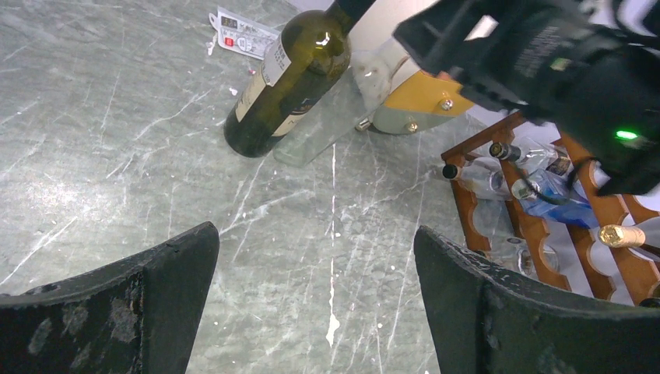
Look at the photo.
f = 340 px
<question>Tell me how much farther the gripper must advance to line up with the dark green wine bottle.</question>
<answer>approx. 21.4 cm</answer>
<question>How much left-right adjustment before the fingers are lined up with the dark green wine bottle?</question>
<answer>left 1.8 cm</answer>
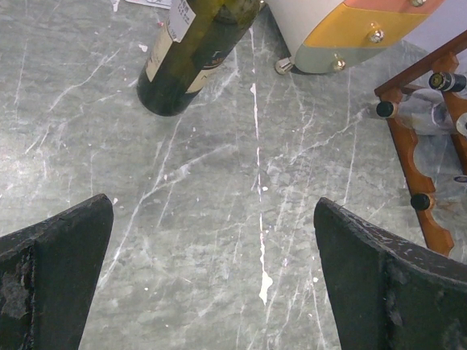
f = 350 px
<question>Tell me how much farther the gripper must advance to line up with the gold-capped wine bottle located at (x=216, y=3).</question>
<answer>approx. 21.0 cm</answer>
